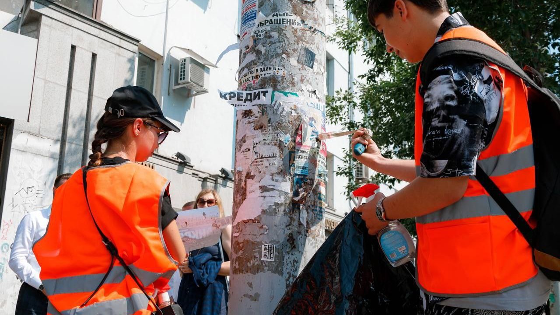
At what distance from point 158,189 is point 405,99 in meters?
8.16

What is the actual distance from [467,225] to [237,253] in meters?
1.41

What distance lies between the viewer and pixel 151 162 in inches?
397

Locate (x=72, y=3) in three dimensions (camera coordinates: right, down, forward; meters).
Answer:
(-3.59, -2.67, 9.22)

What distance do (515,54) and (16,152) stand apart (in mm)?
7500

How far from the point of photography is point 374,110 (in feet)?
37.2

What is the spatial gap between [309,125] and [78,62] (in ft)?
23.7

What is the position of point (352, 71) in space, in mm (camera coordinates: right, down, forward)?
(2494, -2961, 18344)

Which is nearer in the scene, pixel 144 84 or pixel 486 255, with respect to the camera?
pixel 486 255

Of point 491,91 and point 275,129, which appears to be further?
point 275,129

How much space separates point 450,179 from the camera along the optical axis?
1582mm

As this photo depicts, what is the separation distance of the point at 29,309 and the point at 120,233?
222cm

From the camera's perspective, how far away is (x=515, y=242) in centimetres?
155

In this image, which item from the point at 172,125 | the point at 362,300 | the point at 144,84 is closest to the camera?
the point at 362,300

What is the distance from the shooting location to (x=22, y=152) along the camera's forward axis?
26.3 ft

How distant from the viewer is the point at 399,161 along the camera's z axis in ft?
7.94

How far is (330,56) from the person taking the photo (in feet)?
56.2

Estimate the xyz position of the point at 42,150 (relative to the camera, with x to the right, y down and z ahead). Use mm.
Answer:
(-3697, -105, 8281)

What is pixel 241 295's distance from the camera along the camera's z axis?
264cm

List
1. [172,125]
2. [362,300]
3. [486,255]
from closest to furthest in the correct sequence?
[486,255], [362,300], [172,125]

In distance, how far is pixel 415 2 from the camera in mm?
1866

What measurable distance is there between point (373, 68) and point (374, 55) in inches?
23.0

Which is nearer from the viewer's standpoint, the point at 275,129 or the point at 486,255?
the point at 486,255
